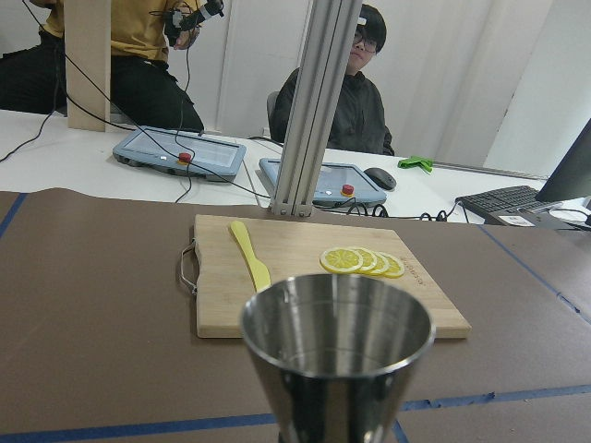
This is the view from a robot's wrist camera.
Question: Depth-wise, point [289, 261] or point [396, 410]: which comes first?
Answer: point [396, 410]

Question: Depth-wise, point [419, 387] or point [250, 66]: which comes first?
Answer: point [419, 387]

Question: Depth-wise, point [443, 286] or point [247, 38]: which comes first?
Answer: point [443, 286]

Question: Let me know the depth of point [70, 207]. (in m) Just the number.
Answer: 0.606

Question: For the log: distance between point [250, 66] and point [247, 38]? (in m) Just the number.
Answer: 0.153

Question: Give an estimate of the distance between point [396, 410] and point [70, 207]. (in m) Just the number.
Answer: 0.554

